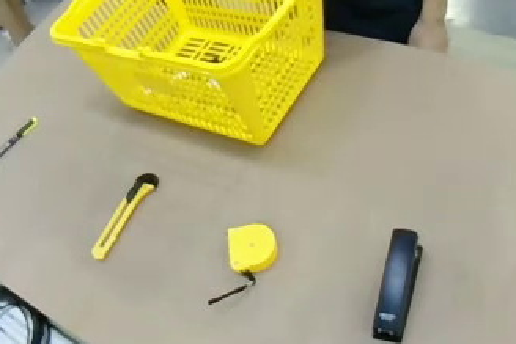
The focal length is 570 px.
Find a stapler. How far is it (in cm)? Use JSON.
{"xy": [397, 285], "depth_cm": 58.0}
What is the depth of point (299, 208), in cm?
71.9
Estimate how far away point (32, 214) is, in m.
0.834
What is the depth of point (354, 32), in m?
1.013
